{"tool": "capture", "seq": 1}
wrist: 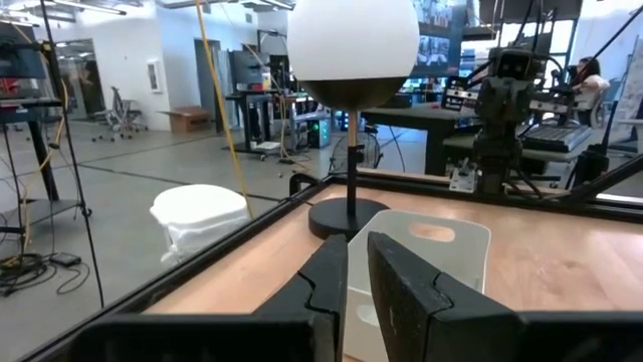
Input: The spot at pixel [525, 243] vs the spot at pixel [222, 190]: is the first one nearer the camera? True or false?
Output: True
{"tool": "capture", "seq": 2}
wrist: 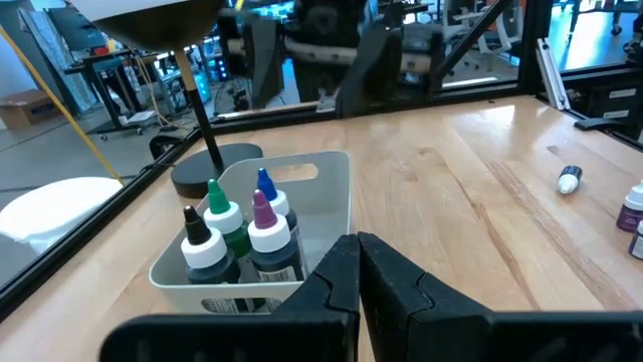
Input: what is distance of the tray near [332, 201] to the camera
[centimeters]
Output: About 38.4 centimetres
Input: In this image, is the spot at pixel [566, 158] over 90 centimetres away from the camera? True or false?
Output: False
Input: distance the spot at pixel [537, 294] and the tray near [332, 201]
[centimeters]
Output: About 21.5 centimetres
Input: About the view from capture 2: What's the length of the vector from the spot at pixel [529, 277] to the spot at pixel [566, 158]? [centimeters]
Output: About 23.8 centimetres
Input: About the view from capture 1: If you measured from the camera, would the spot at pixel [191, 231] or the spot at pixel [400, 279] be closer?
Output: The spot at pixel [400, 279]
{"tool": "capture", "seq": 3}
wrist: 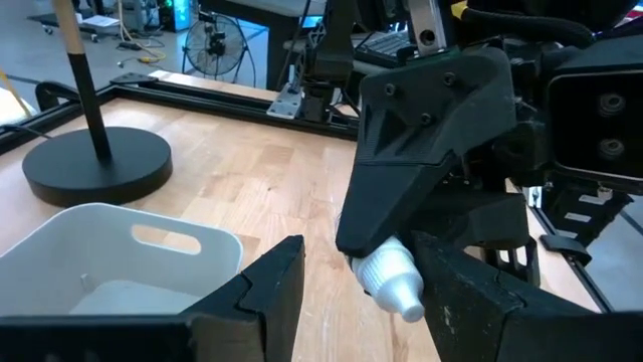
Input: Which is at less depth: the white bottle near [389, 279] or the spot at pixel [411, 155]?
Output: The white bottle near [389, 279]
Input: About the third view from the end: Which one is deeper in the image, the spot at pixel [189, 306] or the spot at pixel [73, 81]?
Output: The spot at pixel [73, 81]
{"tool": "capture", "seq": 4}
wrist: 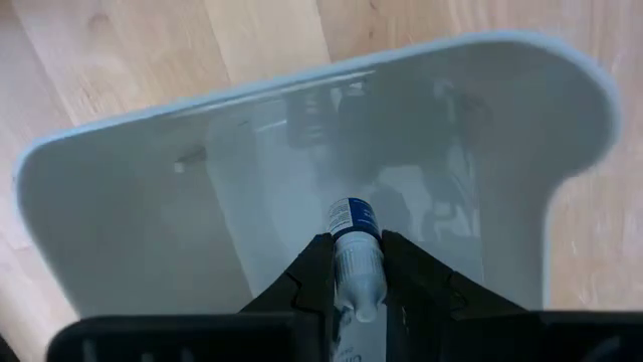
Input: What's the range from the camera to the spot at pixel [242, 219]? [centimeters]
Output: About 16.7 centimetres
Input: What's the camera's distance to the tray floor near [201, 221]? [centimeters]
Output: About 15.0 centimetres
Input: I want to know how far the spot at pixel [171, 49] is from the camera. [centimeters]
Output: About 14.3 centimetres
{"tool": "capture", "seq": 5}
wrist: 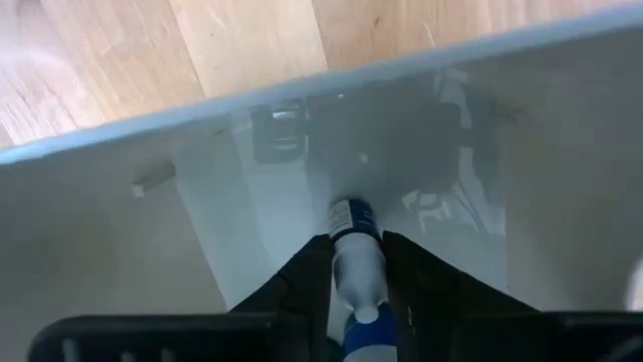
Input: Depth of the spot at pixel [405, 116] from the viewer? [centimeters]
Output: About 10.6 centimetres
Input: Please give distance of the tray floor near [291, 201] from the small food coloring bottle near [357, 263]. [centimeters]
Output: About 4.7 centimetres
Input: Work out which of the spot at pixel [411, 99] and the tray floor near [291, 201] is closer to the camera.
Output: The spot at pixel [411, 99]
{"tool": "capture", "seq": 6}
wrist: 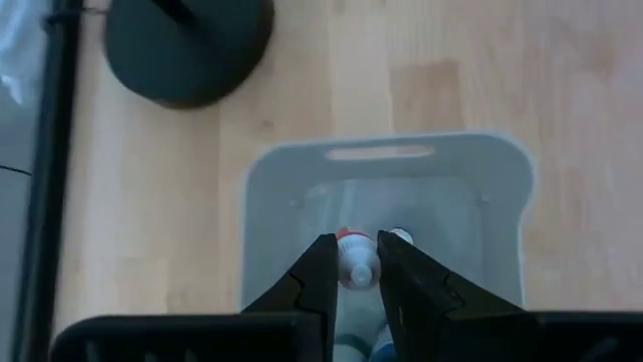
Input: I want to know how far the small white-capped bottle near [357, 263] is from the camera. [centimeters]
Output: About 9.4 centimetres
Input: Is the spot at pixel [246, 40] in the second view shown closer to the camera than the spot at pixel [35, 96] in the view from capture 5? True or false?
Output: False
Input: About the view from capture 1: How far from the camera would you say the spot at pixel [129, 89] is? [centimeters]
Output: About 593.5 centimetres
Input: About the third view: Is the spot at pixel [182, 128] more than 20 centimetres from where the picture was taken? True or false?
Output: True
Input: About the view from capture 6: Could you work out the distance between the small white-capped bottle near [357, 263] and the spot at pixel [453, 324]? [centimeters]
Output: About 4.1 centimetres
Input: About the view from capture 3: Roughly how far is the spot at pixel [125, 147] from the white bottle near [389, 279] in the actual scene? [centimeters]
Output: About 43.3 centimetres
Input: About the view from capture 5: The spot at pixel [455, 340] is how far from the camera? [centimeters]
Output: About 5.8 centimetres
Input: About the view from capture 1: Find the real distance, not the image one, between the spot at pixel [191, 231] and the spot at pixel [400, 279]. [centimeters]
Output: About 123.2 centimetres
